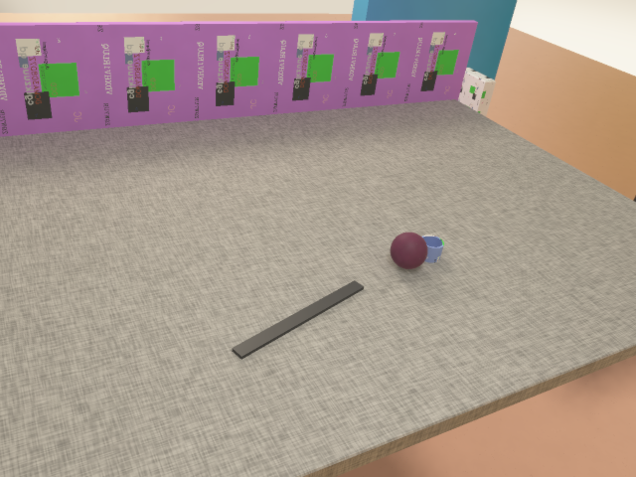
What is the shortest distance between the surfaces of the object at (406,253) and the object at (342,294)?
Approximately 8 cm.
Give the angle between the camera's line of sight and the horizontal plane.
Approximately 33°.
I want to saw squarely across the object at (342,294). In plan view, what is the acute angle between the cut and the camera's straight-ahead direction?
Approximately 45°.
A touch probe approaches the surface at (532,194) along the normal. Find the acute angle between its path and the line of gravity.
Approximately 0°.
